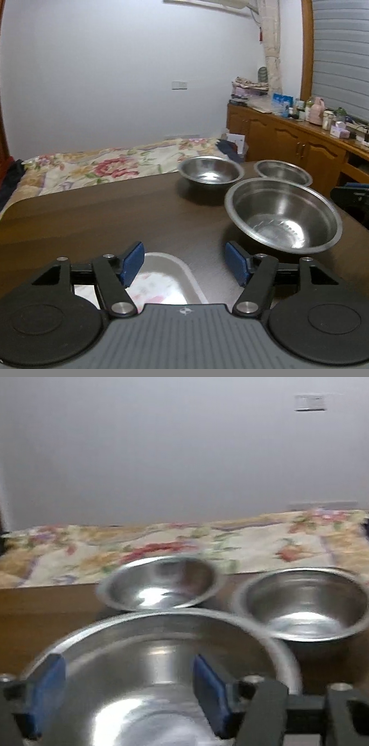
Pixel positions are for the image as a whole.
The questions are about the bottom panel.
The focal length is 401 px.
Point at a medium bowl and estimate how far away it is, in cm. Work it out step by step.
Pixel: (161, 581)
Opposite edges: (96, 590), (223, 576)
Apparent size = sqrt((223 - 96)^2 + (590 - 576)^2) = 128 px
Actual size ≈ 13.1 cm
Distance = focal length * actual size / apparent size = 401 * 13.1 / 128 = 41.0 cm
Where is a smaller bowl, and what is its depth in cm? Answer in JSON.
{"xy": [307, 603], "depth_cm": 35.7}
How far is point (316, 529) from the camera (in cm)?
124.8
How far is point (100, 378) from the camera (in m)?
2.02
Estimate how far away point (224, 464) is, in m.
2.07
